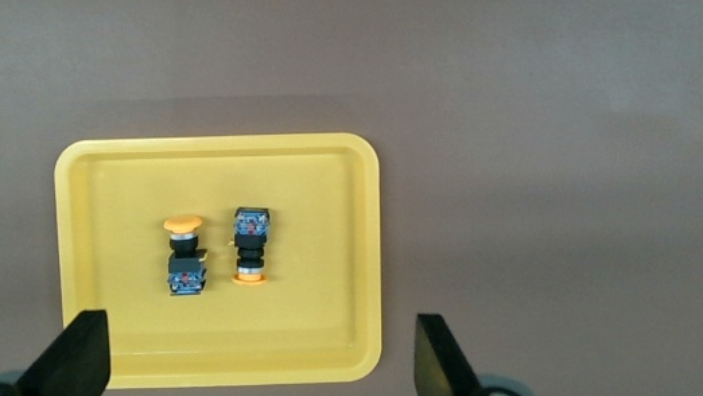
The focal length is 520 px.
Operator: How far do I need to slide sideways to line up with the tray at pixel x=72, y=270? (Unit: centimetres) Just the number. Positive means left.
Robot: 22.6
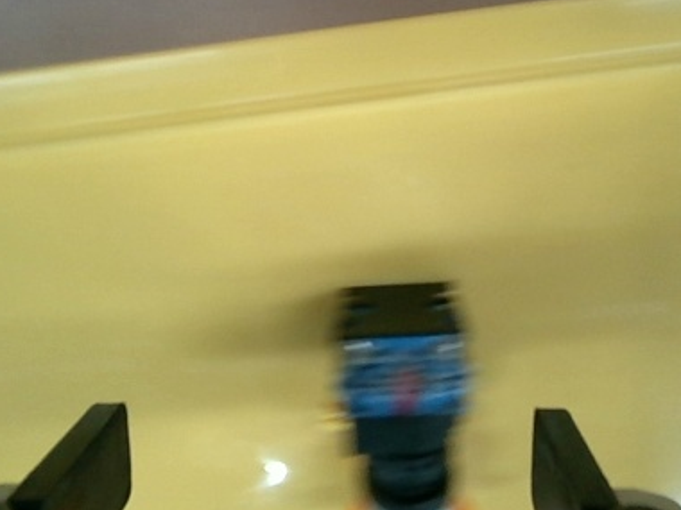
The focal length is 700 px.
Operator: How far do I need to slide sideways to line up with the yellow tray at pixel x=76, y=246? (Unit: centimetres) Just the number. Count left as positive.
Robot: 7.7
